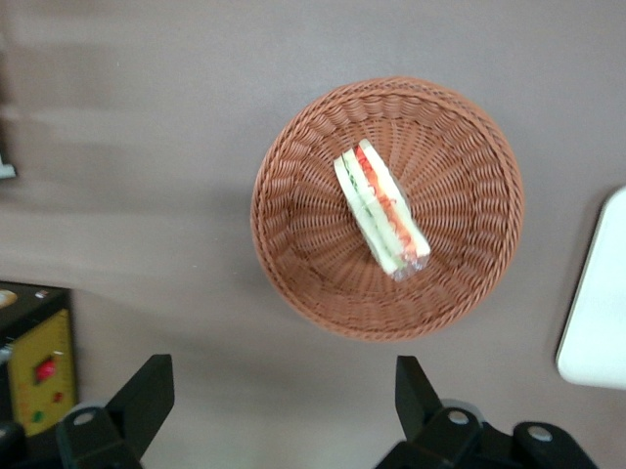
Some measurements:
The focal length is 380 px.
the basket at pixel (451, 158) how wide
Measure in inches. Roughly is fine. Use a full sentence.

Width-wise, the basket at pixel (451, 158) comes in at 11 in.

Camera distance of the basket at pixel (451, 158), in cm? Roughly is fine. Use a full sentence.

The z-distance from the camera to the basket at pixel (451, 158) is 43 cm.

